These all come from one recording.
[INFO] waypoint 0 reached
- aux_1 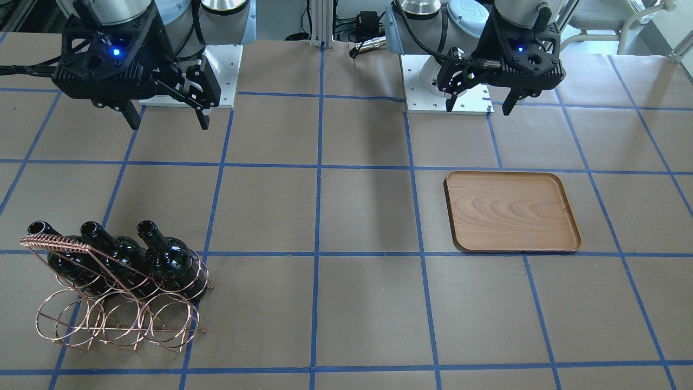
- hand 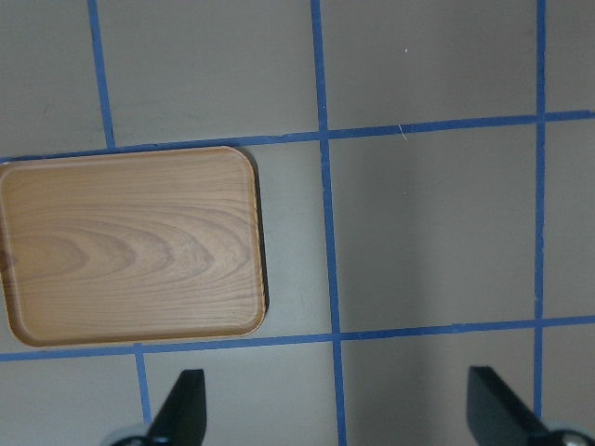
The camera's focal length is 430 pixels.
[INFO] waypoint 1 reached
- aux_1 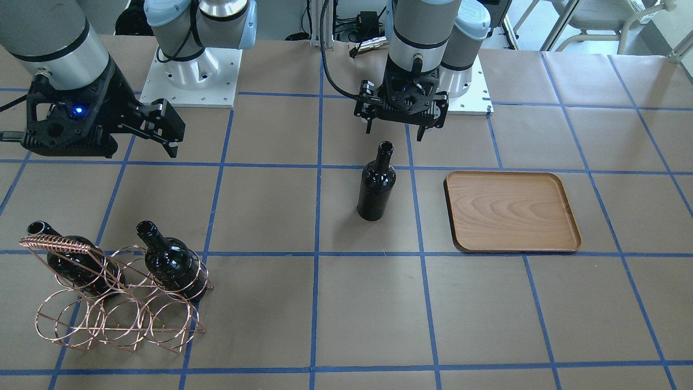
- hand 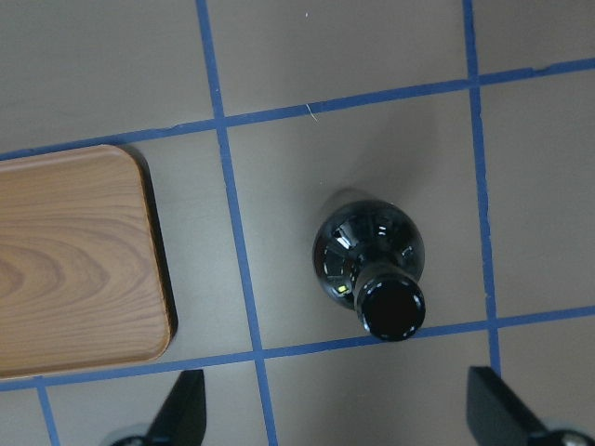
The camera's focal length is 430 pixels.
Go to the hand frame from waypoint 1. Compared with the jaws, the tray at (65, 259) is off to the left.
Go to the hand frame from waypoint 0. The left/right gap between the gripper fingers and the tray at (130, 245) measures 209 mm left.
